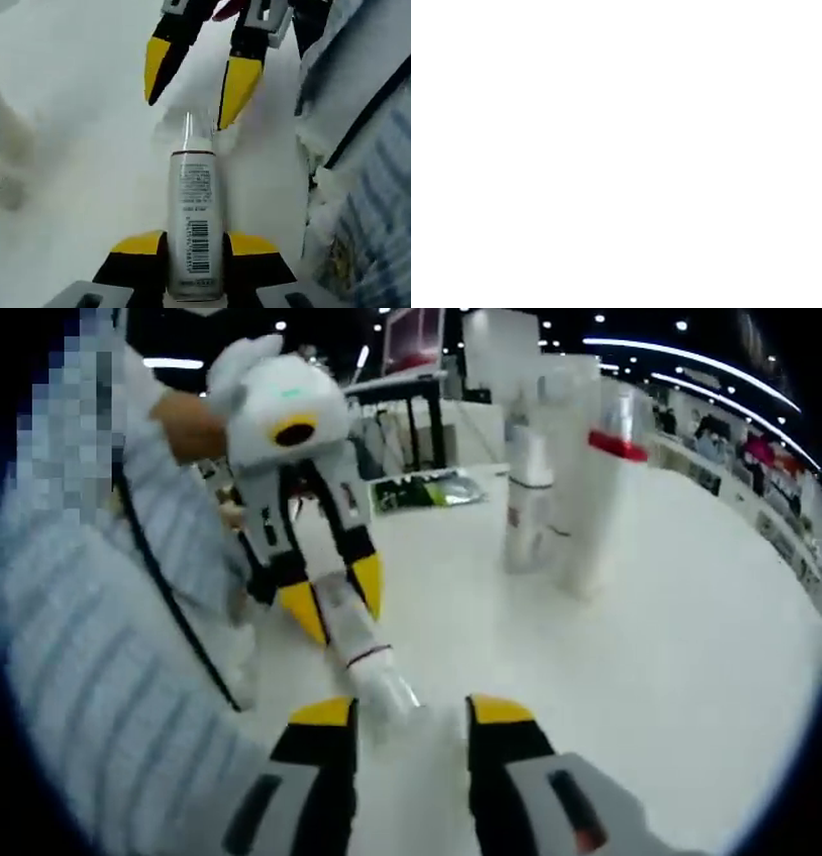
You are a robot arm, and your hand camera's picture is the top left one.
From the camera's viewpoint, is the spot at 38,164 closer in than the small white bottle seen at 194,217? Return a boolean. false
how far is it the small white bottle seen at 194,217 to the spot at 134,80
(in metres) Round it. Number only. 0.16
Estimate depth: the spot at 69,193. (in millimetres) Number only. 130
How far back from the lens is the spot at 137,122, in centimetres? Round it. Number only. 17
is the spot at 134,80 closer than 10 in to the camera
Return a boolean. true
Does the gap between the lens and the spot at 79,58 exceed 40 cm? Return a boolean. false
